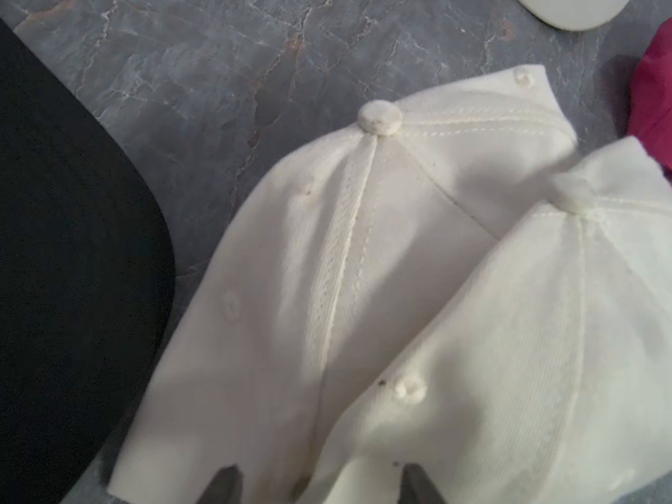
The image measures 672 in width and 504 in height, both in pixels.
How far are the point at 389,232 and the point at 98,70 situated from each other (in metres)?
0.159

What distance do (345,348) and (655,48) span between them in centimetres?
40.0

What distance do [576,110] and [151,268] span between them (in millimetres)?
334

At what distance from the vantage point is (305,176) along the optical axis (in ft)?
0.384

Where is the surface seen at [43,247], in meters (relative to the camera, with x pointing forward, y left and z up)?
(0.126, 0.098, 0.001)

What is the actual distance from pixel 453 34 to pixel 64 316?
0.942 ft

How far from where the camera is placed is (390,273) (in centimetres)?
10.9

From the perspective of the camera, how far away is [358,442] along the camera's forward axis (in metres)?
0.093

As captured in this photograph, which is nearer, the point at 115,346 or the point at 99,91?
the point at 115,346

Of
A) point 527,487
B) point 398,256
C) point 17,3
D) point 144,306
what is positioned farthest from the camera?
point 17,3

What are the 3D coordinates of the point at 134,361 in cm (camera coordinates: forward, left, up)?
(13.2, 7.0, -3.6)

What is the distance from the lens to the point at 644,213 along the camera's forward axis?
11.6 centimetres

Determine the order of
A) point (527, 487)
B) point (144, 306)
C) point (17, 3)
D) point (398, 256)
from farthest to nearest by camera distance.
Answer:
point (17, 3) > point (144, 306) > point (398, 256) > point (527, 487)

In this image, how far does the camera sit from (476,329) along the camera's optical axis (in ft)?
0.309

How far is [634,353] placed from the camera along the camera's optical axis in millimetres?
99

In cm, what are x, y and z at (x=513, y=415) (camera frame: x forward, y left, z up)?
(9.1, -4.0, -3.5)

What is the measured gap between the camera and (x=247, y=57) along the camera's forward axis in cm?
21.3

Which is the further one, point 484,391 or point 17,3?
point 17,3

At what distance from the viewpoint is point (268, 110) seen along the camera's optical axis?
0.211 m

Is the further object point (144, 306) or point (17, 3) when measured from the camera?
point (17, 3)

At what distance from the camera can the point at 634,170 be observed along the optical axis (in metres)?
0.131

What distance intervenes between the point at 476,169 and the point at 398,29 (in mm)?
176

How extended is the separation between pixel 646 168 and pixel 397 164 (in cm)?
8.1
